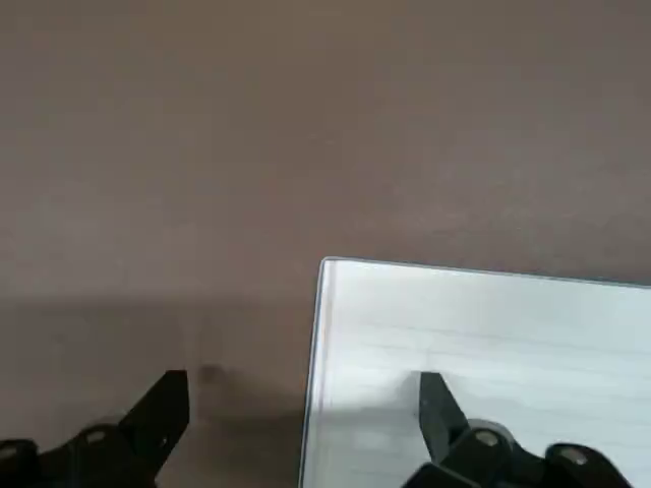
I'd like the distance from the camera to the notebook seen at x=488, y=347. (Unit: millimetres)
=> 147
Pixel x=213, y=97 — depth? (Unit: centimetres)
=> 17
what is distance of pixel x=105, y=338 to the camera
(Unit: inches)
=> 6
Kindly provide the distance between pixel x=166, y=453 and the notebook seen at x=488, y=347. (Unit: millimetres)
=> 117
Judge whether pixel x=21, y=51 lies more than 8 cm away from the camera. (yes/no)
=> Yes.
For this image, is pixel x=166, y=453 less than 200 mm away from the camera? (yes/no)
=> Yes.
